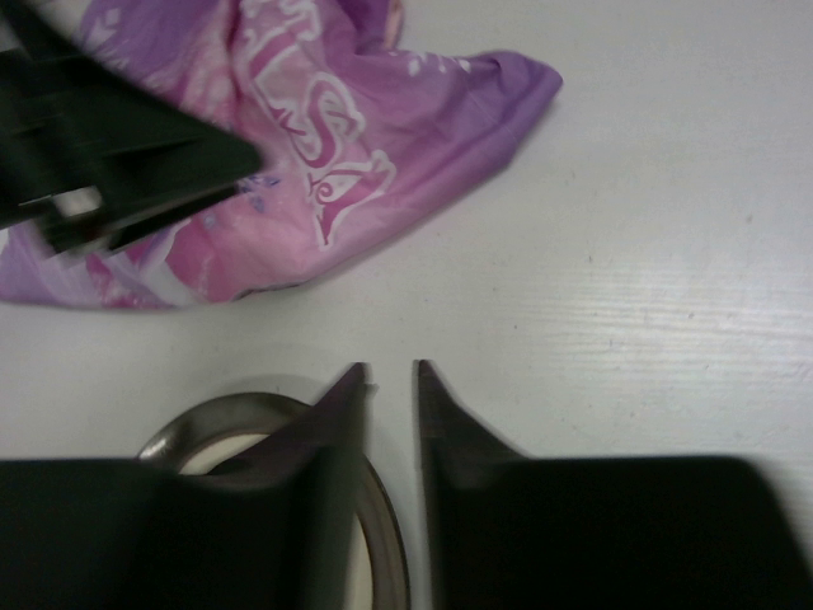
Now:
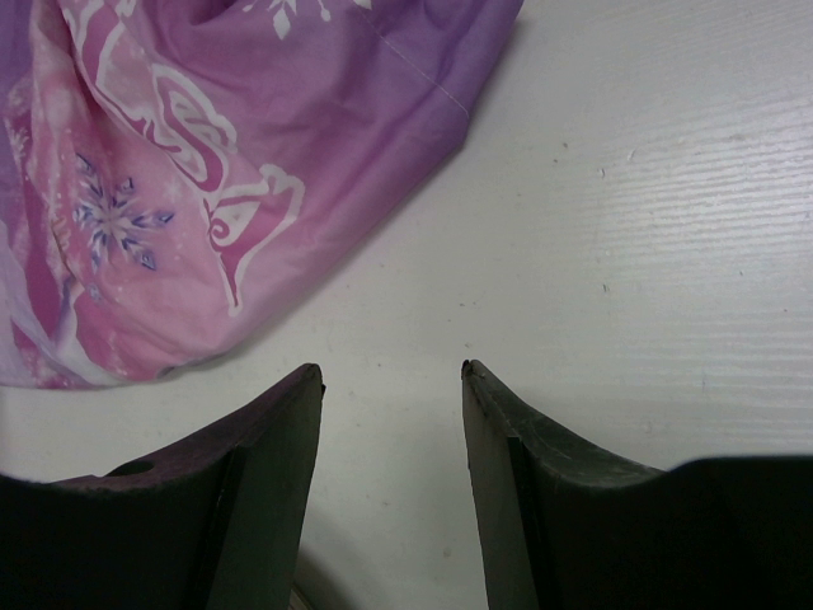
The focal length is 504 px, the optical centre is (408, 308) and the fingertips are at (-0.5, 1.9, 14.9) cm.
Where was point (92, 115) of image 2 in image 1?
[236, 100]
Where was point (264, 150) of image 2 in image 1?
[380, 140]
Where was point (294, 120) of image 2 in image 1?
[406, 125]
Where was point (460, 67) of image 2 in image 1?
[518, 117]
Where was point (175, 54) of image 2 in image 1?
[335, 69]
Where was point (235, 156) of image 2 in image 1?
[351, 144]
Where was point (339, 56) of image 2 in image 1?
[444, 94]
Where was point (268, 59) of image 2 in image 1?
[397, 86]
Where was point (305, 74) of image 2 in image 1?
[420, 100]
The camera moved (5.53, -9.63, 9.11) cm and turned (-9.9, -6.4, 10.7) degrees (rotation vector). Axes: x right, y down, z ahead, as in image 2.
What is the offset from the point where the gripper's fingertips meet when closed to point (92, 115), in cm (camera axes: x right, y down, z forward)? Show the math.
Match in image 1: (236, 100)
Lens distortion: small
Without the rotation = (236, 100) rotated by (9.9, 6.4, -10.7) degrees = (240, 33)
Disparity in x = 240 − 92 = 148 px
Pixels from centre = 240 − 408 = -168 px
Depth = (focal length × move right − pixels from centre × move ahead) ÷ disparity = (504 × 5.53 − (-168) × 9.11) ÷ 148 = (2787.12 − (-1530.48)) ÷ 148 = 4317.6 ÷ 148 = 29.2 cm
Right of the camera ≈ -18.6 cm
Down from the camera ≈ -11.4 cm
From the fingertips = (right, down, depth) − fingertips = (-18.6, -11.4, 29.2) − (-0.5, 1.9, 14.9) = (-18.1, -13.3, 14.3) cm
Between the fingers? no
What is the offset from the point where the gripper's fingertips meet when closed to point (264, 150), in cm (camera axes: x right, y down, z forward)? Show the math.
Match in image 1: (380, 140)
Lens distortion: small
Without the rotation = (380, 140) rotated by (9.9, 6.4, -10.7) degrees = (395, 41)
Disparity in x = 395 − 264 = 131 px
Pixels from centre = 395 − 408 = -13 px
Depth = (focal length × move right − pixels from centre × move ahead) ÷ disparity = (504 × 5.53 − (-13) × 9.11) ÷ 131 = (2787.12 − (-118.43)) ÷ 131 = 2905.55 ÷ 131 = 22.2 cm
Right of the camera = (x − centre x) × depth ÷ focal length = (264 − 408) × 22.2 ÷ 504 = -6.3 cm
Down from the camera = (y − centre y) × depth ÷ focal length = (150 − 308) × 22.2 ÷ 504 = -7.0 cm
From the fingertips = (right, down, depth) − fingertips = (-6.3, -7.0, 22.2) − (-0.5, 1.9, 14.9) = (-5.8, -8.9, 7.3) cm
Between the fingers? no
